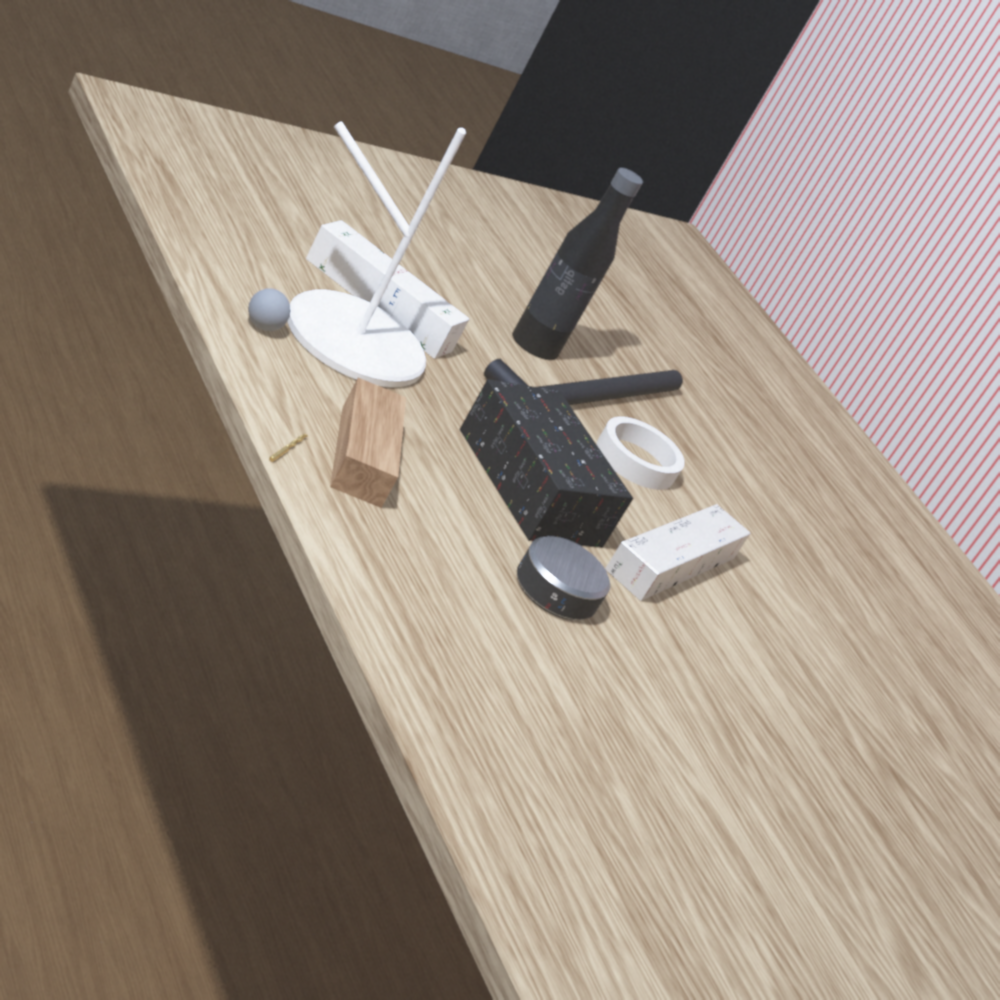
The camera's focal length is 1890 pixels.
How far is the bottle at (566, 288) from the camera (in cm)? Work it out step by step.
Real size ~ 23.7 cm
Edge pixels: (530, 353), (632, 172)
Apparent size = sqrt((632 - 530)**2 + (353 - 172)**2) = 208 px
Depth = focal length * real size / apparent size = 1890 * 23.7 / 208 = 215.4 cm
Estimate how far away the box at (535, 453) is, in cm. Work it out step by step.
Real size ~ 20.3 cm
Edge pixels: (486, 381), (600, 547)
Apparent size = sqrt((600 - 486)**2 + (547 - 381)**2) = 201 px
Depth = focal length * real size / apparent size = 1890 * 20.3 / 201 = 190.9 cm
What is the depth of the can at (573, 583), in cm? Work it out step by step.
Real size ~ 8.4 cm
Edge pixels: (524, 555), (602, 601)
Apparent size = sqrt((602 - 524)**2 + (601 - 555)**2) = 91 px
Depth = focal length * real size / apparent size = 1890 * 8.4 / 91 = 174.5 cm
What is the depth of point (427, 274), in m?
2.192
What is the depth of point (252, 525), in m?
3.282
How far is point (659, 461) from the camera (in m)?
2.086
